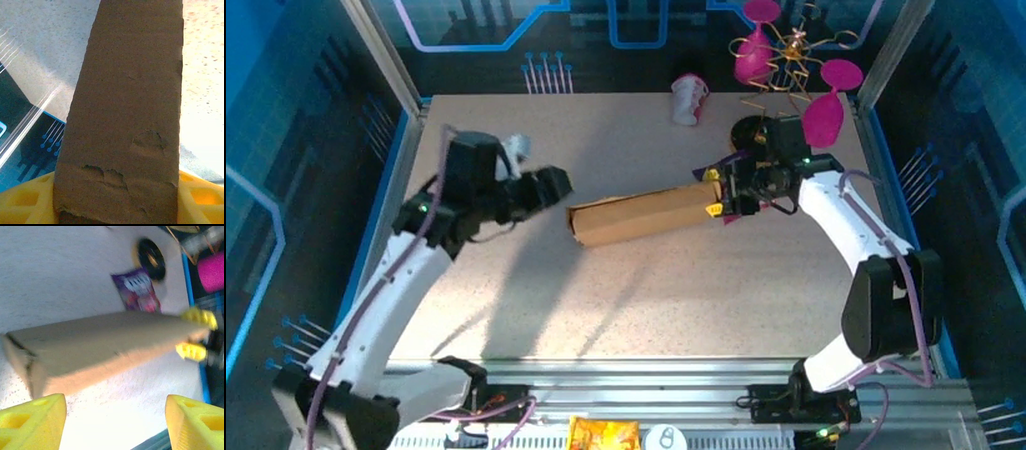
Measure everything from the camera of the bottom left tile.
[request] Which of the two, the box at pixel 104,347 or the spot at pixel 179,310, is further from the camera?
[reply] the spot at pixel 179,310
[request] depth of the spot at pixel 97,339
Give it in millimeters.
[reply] 218 mm
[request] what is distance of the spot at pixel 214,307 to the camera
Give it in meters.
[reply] 0.739 m
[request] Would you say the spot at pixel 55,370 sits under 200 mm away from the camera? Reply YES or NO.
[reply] YES
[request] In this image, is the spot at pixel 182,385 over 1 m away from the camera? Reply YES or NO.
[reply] NO
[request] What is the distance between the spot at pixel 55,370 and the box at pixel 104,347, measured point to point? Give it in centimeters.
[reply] 6.4 cm
